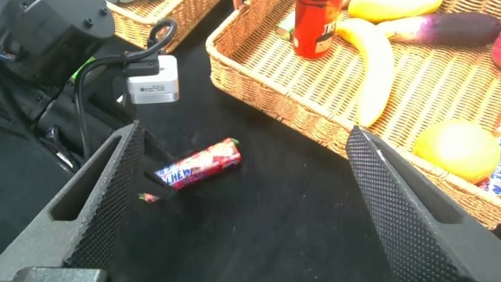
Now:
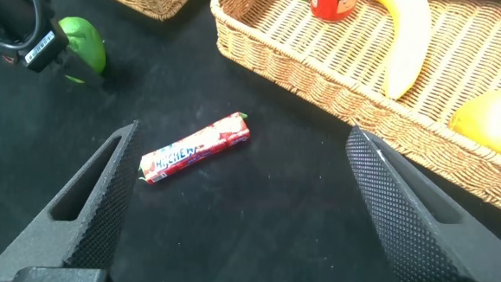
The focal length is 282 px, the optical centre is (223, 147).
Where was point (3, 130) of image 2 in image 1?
[9, 153]
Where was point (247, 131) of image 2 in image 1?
[238, 155]
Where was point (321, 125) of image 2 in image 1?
[304, 150]
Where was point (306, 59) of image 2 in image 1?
[289, 92]
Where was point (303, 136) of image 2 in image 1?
[288, 159]
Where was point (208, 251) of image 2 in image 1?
[203, 265]
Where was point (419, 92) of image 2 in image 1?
[387, 120]
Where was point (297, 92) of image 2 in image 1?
[282, 120]
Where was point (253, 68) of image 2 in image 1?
[243, 99]
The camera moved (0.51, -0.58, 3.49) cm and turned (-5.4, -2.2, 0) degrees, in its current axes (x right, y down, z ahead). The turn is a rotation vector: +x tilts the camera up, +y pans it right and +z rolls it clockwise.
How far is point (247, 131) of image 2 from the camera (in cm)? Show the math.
In image 1: (238, 155)
Lens distortion: small
Corrected for the turn = (238, 155) rotated by (5.4, 2.2, 0) degrees = (249, 128)
Parallax in y = 128 − 131 = -3 px, too small to triangulate
Depth by eye ≈ 31.7 cm
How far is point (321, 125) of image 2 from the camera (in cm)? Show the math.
In image 1: (304, 150)
Lens distortion: small
Corrected for the turn = (304, 150) rotated by (5.4, 2.2, 0) degrees = (316, 123)
Parallax in x = 316 − 321 = -5 px, too small to triangulate
Depth by eye ≈ 33.0 cm
